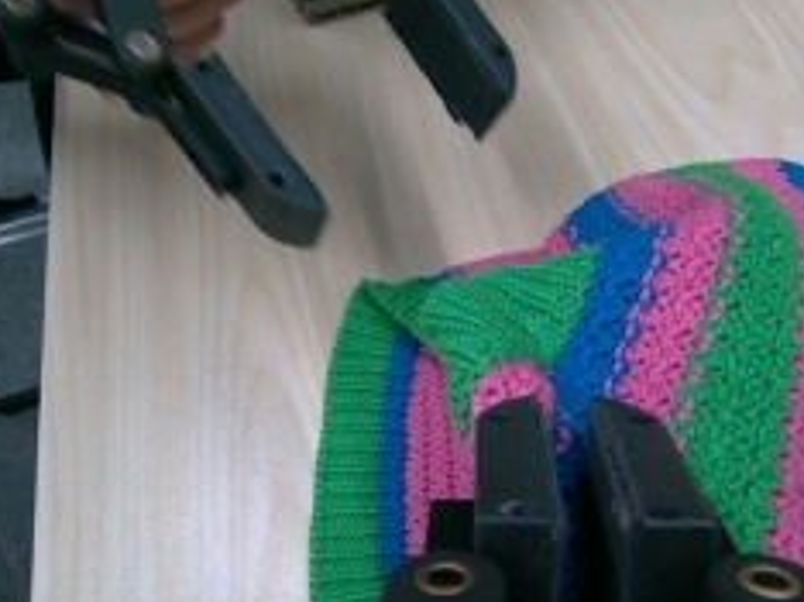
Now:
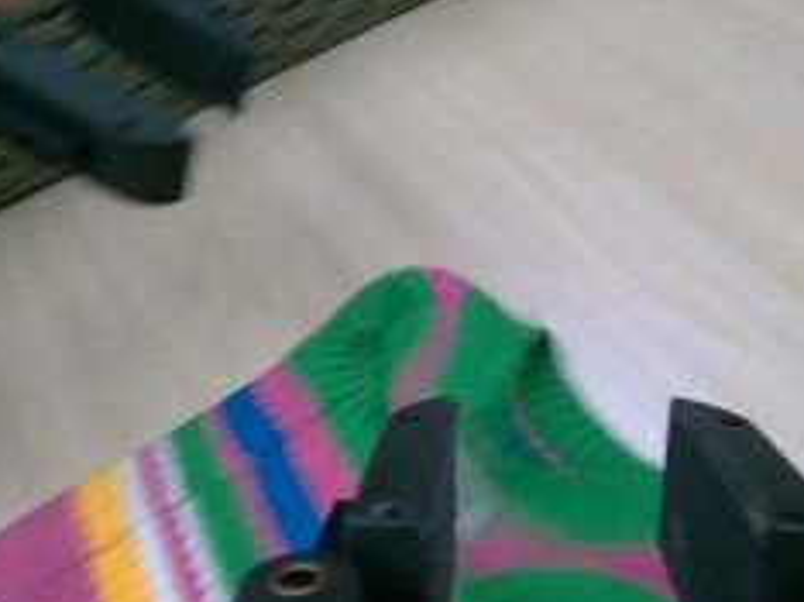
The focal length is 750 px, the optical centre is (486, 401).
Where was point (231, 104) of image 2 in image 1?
moved
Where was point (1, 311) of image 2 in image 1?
hidden
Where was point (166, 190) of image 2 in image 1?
moved
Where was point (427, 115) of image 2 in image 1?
out of view
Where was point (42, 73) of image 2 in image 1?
moved
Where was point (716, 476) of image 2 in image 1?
on the gripper
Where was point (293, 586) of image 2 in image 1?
on the gripper
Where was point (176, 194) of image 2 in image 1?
moved
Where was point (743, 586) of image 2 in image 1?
on the gripper
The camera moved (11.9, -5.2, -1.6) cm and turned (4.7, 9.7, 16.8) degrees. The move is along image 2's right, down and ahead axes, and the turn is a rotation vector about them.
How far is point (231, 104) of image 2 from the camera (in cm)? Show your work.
Match in image 1: it moved, so can't triangulate
Depth by eye ≈ 17.9 cm
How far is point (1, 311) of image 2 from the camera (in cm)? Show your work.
Match in image 1: hidden, so can't triangulate
Depth by eye ≈ 29.3 cm
